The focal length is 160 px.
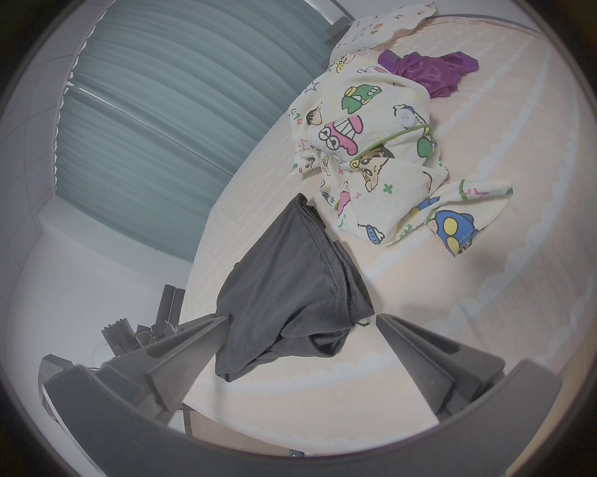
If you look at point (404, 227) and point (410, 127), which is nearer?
point (410, 127)

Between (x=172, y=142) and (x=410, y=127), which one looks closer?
(x=410, y=127)

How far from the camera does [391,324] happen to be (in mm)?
73

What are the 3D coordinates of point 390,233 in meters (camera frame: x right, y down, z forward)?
(0.078, -0.005, 0.125)

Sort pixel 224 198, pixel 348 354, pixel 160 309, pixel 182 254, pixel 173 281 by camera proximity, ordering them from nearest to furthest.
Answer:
pixel 348 354
pixel 224 198
pixel 160 309
pixel 173 281
pixel 182 254

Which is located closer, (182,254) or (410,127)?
(410,127)

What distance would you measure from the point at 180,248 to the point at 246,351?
2.508 meters

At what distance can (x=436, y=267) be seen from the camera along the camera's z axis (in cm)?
10.6

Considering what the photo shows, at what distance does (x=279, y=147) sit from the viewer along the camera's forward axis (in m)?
0.580

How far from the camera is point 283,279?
20.0cm

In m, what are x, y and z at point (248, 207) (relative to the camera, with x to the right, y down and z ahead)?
(-0.167, -0.105, 0.520)

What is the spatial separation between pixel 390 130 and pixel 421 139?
3.0 cm

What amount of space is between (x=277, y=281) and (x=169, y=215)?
2163mm

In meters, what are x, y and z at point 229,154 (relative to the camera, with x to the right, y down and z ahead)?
(-0.671, -0.827, 1.382)

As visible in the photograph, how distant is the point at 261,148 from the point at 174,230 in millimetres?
1761

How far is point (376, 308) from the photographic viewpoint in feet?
0.426

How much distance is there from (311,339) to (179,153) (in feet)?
6.086

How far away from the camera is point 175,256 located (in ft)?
6.958

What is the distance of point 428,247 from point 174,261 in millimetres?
2809

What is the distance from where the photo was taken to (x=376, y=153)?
13.1 cm

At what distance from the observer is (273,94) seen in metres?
1.089

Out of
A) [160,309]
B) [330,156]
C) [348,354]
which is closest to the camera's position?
[348,354]

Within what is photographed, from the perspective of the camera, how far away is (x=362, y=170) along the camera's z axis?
0.453 feet
